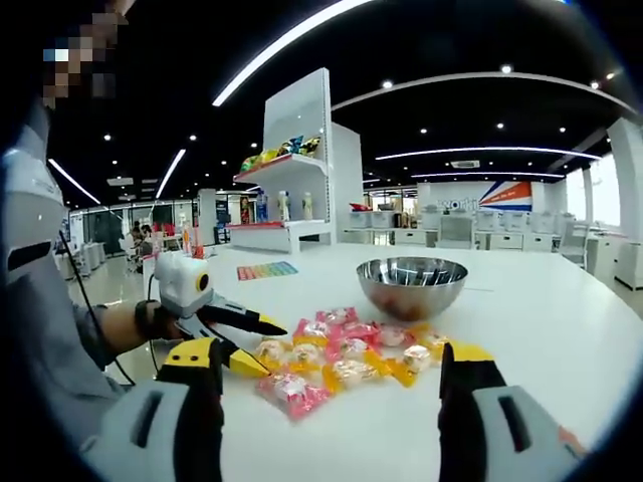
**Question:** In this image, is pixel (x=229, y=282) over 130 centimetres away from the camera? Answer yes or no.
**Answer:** No

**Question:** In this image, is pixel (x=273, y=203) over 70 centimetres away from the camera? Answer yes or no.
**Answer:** Yes

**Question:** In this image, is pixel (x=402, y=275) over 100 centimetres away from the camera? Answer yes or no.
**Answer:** No

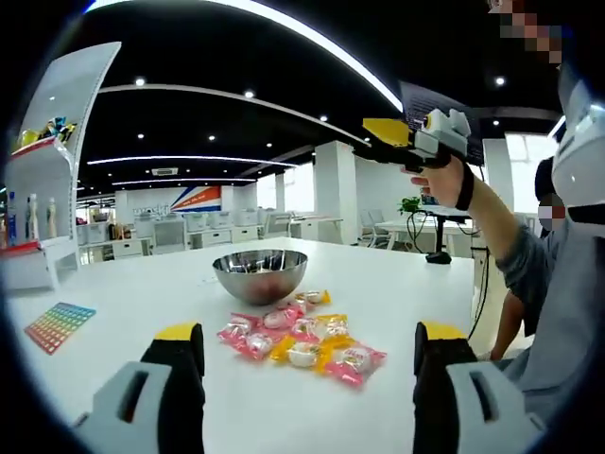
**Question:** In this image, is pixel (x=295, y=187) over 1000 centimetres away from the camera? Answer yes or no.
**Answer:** No

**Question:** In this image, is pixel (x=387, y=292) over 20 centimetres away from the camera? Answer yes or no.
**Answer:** Yes

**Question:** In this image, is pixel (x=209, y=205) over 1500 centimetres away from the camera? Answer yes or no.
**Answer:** No

